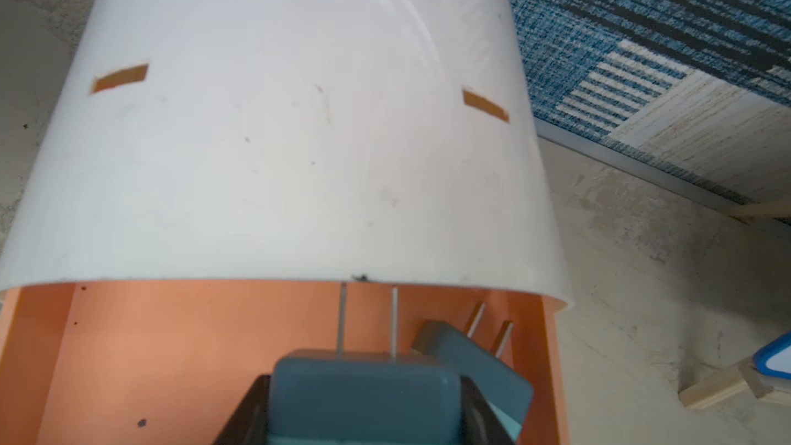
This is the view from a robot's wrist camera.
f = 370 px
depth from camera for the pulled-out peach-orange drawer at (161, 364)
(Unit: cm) 14.6 centimetres.
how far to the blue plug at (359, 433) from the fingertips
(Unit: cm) 1.4 centimetres.
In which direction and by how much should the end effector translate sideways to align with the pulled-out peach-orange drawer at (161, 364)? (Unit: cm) Left by 8.1 centimetres.
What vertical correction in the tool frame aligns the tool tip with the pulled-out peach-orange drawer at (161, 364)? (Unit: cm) Down by 3.6 centimetres.
